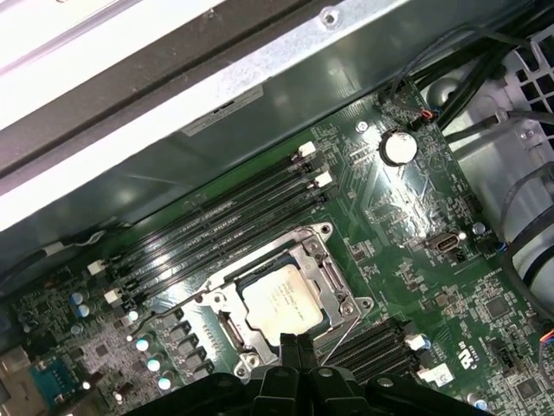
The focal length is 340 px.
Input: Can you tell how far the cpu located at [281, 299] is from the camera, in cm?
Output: 21 centimetres
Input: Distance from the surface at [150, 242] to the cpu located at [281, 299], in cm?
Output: 9 centimetres
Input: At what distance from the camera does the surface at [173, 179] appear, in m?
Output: 0.17 metres
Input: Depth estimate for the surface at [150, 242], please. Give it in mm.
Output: 221 millimetres
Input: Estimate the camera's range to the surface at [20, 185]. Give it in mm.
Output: 75 millimetres
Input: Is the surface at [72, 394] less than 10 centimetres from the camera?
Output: no
